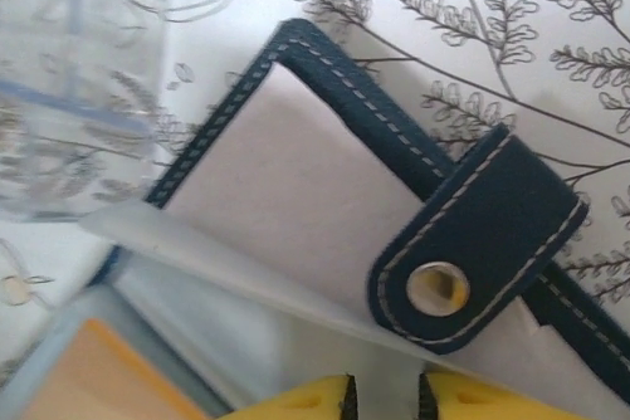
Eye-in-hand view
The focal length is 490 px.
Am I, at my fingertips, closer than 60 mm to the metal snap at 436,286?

Yep.

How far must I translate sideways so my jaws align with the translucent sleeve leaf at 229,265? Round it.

About 3 cm left, I think.

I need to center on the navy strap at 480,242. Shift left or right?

Should be right.

